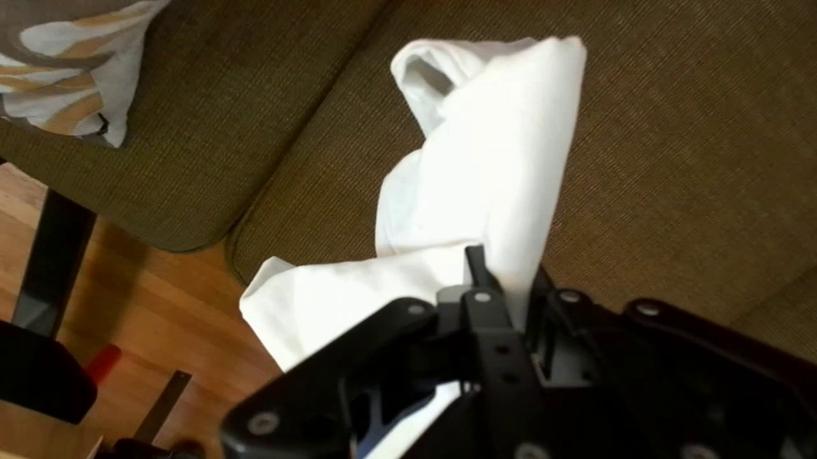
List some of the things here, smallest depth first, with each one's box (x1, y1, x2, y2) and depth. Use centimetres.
1. patterned throw pillow: [0, 0, 170, 147]; 32.0 cm
2. brown sofa: [0, 0, 817, 361]; 44.6 cm
3. red plastic object: [86, 344, 122, 387]; 108.6 cm
4. black metal strip: [133, 370, 191, 444]; 113.2 cm

